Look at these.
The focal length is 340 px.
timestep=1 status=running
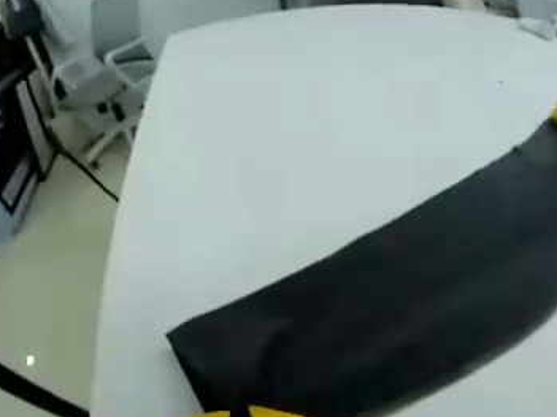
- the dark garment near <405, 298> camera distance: 6 in.
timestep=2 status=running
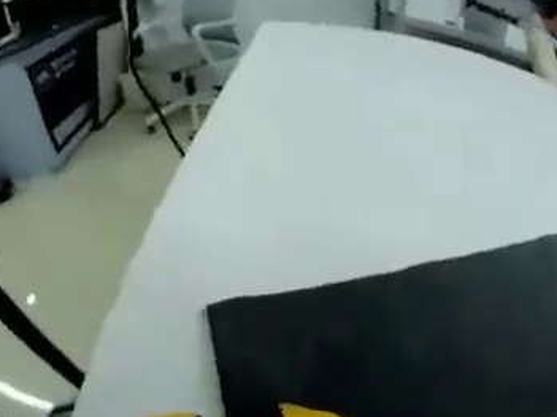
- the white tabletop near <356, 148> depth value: 11 in.
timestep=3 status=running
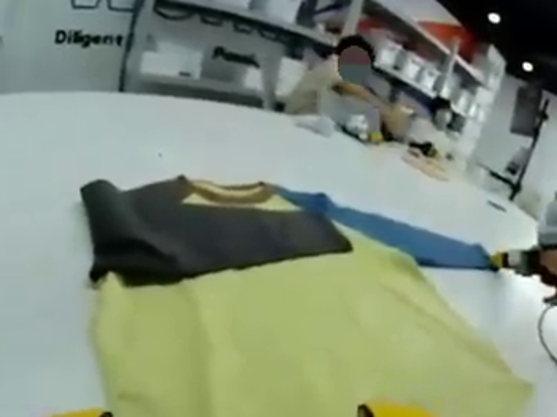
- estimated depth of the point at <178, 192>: 15 in.
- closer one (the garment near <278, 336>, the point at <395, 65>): The garment near <278, 336>.
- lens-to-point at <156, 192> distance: 15 in.
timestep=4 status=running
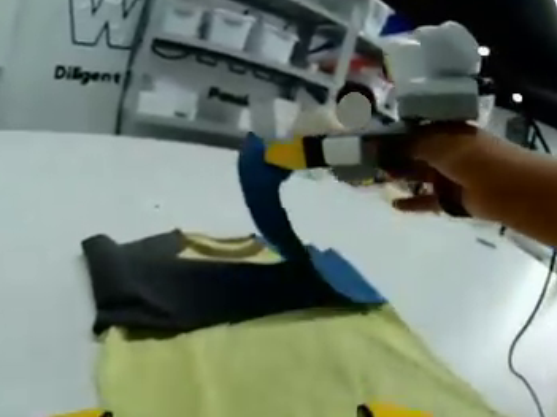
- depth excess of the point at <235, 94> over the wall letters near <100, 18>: 34 in.
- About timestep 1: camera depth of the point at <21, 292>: 46 in.
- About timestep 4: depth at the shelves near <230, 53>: 81 in.
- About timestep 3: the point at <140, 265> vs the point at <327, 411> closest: The point at <327, 411>.
